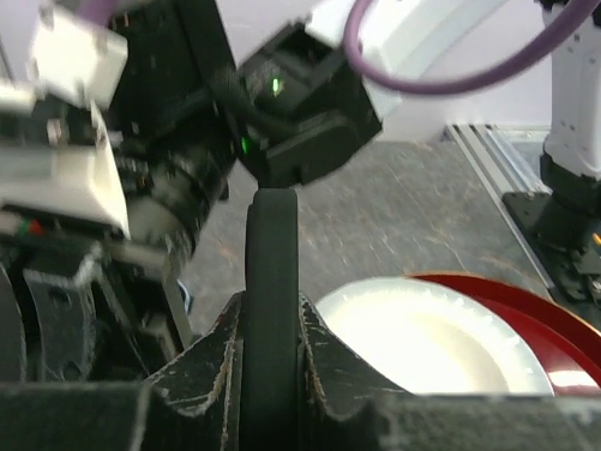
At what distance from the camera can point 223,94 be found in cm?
22.8

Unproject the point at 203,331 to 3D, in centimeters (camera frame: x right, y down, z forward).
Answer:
(-9.9, 10.8, 46.9)

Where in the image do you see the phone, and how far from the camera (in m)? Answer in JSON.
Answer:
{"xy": [270, 240], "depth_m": 0.112}

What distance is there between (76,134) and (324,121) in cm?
13.2

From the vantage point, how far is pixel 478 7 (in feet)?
0.884

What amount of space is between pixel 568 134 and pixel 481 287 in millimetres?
174

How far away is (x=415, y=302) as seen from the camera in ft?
1.450

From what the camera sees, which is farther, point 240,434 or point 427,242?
point 427,242

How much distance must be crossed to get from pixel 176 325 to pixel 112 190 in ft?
0.227

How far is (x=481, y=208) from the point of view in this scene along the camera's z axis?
0.660m

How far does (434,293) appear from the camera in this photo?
1.463 ft

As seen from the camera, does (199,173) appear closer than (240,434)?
No

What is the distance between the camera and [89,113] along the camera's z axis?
13.8 centimetres

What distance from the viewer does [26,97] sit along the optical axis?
0.123m

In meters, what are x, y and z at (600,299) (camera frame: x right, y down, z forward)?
(0.328, 0.081, 0.525)

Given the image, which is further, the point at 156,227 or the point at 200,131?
the point at 200,131

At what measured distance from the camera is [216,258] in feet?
1.803

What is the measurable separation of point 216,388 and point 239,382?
0.61 inches
